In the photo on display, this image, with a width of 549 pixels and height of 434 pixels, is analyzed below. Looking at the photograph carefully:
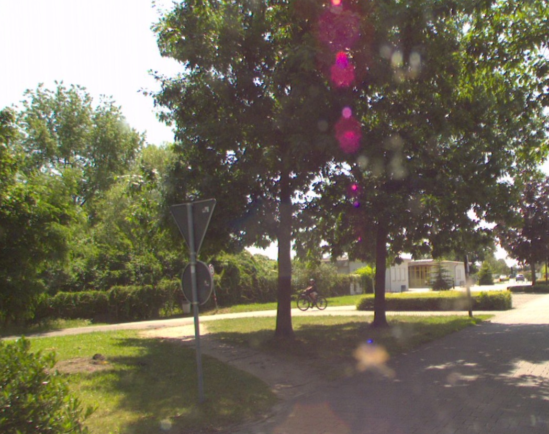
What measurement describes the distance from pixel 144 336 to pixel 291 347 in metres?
6.03

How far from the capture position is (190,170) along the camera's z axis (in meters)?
11.6

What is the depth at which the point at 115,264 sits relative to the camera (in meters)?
28.8

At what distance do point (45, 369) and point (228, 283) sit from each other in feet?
81.8

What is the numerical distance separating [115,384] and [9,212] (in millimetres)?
12773

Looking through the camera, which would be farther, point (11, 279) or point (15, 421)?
point (11, 279)

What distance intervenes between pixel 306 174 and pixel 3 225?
11.9 metres

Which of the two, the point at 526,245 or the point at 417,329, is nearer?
the point at 417,329

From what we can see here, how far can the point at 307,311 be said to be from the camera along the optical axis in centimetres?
2389

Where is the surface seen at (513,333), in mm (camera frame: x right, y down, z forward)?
(6274, 2958, 12228)

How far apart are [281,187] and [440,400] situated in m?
8.26

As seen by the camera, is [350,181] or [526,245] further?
[526,245]

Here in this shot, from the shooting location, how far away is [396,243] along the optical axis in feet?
53.3

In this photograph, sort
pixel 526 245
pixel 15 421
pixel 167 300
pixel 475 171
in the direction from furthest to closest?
1. pixel 526 245
2. pixel 167 300
3. pixel 475 171
4. pixel 15 421

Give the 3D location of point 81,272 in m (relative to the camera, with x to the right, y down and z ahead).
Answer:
(-9.63, 2.95, 28.10)

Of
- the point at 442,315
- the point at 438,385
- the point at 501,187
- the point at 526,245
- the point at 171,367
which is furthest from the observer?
the point at 526,245

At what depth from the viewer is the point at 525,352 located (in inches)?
364

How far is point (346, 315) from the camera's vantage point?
19959 millimetres

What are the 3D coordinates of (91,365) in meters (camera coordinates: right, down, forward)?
(-3.40, 2.80, 10.10)

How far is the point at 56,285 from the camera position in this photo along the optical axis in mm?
27032

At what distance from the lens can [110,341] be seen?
1451 cm

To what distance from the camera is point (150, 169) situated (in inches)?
453

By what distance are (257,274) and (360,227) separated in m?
18.2
